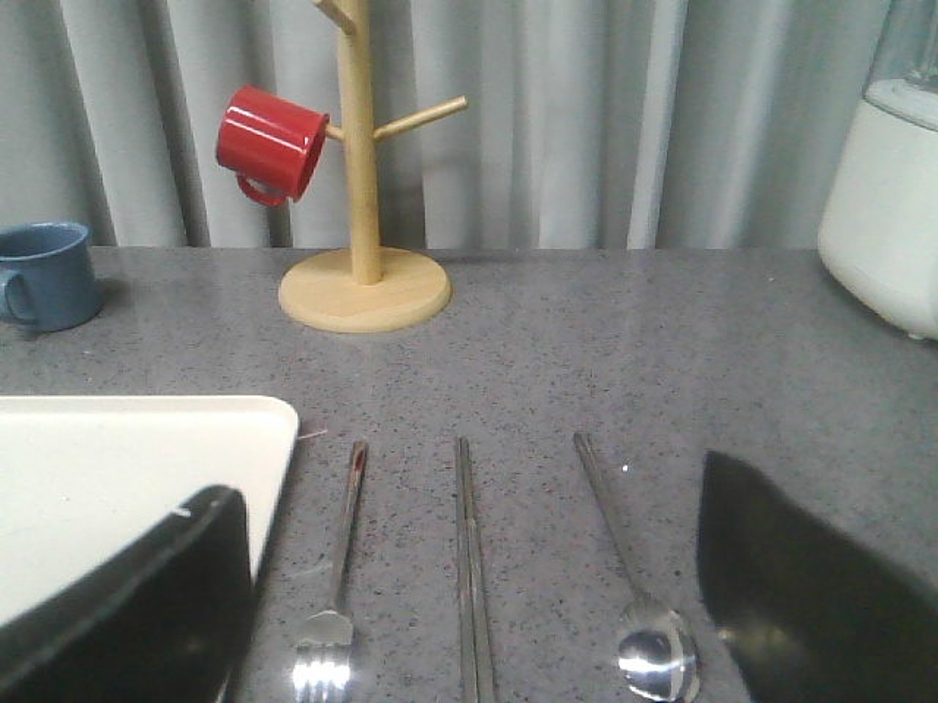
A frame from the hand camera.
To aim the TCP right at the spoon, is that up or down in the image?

down

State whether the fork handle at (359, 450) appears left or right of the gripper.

left

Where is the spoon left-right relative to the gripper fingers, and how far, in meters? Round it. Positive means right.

+0.08

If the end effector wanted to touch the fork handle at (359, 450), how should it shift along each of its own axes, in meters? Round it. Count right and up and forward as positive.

(-0.07, -0.15, +0.30)

